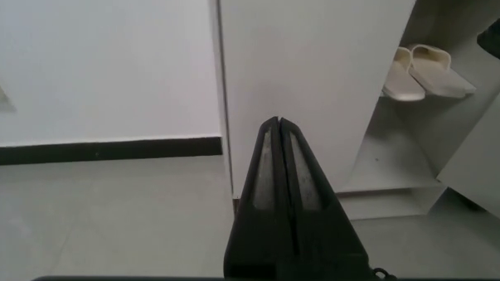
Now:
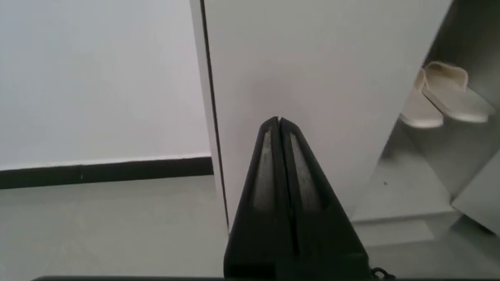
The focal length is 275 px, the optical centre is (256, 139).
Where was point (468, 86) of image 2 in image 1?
[451, 68]
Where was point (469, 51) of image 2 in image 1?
[453, 37]
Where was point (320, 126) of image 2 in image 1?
[315, 93]
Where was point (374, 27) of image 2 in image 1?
[359, 5]
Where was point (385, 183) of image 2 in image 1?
[377, 159]
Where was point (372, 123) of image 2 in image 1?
[361, 92]
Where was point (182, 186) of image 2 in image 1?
[191, 164]
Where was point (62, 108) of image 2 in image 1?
[84, 87]
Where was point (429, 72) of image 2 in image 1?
[416, 55]
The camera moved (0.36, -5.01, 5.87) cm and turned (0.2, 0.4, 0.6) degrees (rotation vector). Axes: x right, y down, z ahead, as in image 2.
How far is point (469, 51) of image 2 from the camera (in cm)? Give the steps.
In image 1: (453, 37)
Lens distortion: small
Without the rotation = (453, 37) rotated by (-0.2, -0.4, -0.6) degrees = (449, 37)
Disparity in x = 449 - 469 = -20 px
Pixels from centre = 449 - 256 = 193 px
Depth = (focal length * move right - pixels from centre * move ahead) / disparity = (275 * 0.36 - 193 * 5.87) / (-20) = (99 - 1132.91) / (-20) = -1033.91 / (-20) = 51.7 cm
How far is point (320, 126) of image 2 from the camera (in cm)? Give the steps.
In image 1: (315, 93)
Lens distortion: small
Without the rotation = (315, 93) rotated by (-0.2, -0.4, -0.6) degrees = (312, 93)
Disparity in y = 93 - 126 = -33 px
Pixels from centre = 93 - 139 = -46 px
Depth = (focal length * move down - pixels from centre * move ahead) / disparity = (275 * (-5.01) - (-46) * 5.87) / (-33) = (-1377.75 - (-270.02)) / (-33) = -1107.73 / (-33) = 33.6 cm
